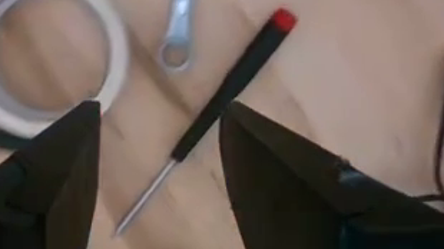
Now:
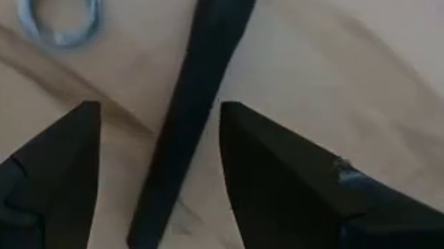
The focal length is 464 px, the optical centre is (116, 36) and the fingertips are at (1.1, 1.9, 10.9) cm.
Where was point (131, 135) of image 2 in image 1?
[185, 114]
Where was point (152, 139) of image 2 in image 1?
[192, 118]
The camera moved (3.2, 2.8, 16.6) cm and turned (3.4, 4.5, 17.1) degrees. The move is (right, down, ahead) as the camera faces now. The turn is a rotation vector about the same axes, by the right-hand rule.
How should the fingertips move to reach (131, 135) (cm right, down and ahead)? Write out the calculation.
Same point in image 1: (185, 114)
Lens distortion: small
With the camera's turn undone = (185, 114) rotated by (-3.4, -4.5, -17.1) degrees = (173, 123)
Shift in x = 173 - 131 = 42 px
Pixels from centre = 173 - 116 = 57 px
Depth = (focal length * move right - pixels from centre * move ahead) / shift = (464 * 3.2 - 57 * 16.6) / 42 = (1484.8 - 946.2) / 42 = 538.6 / 42 = 12.8 cm
Right of the camera = (x - centre x) * depth / focal length = (131 - 116) * 12.8 / 464 = 0.4 cm
Down from the camera = (y - centre y) * depth / focal length = (135 - 36) * 12.8 / 464 = 2.7 cm
From the fingertips = (right, down, depth) - fingertips = (0.4, 2.7, 12.8) - (1.1, 1.9, 10.9) = (-0.7, 0.8, 1.9) cm
Is that point where the fingertips would close? maybe
